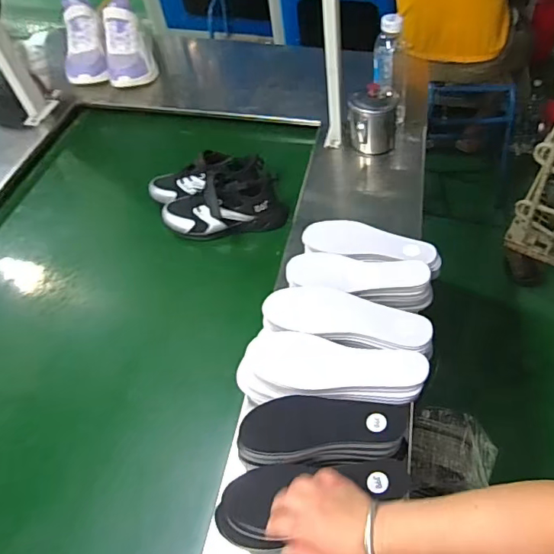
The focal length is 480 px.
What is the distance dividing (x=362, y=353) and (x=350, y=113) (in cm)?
57.3

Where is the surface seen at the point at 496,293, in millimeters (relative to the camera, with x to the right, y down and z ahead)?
(951, 70, 1897)

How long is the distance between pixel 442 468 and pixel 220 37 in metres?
2.41

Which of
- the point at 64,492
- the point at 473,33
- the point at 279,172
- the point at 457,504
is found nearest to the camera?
the point at 457,504

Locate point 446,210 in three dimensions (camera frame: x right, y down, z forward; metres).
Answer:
(0.753, -0.285, 1.997)

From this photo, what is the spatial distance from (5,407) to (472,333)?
1.72m

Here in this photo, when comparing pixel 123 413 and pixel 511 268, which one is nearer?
pixel 123 413

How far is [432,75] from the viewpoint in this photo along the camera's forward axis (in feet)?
5.18

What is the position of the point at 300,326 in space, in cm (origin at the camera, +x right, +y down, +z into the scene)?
(4.0, 7.1, 66.8)

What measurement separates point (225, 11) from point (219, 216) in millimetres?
2126

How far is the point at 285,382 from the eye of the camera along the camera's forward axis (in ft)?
2.07

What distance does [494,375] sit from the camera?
6.063 ft

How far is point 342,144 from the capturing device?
1.06 metres

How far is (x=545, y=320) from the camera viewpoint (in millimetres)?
1609

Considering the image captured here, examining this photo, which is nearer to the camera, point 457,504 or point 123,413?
point 457,504

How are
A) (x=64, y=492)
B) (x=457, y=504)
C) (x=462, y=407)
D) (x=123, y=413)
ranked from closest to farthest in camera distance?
(x=457, y=504) < (x=64, y=492) < (x=123, y=413) < (x=462, y=407)

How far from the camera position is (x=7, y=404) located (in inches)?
30.53

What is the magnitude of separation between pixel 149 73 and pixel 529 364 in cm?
152.2

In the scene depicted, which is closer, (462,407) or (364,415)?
(364,415)

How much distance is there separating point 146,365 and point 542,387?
57.71 inches

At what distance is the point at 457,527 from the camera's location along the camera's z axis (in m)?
0.36

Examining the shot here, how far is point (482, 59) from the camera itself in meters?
1.54

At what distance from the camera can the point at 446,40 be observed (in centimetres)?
152.6
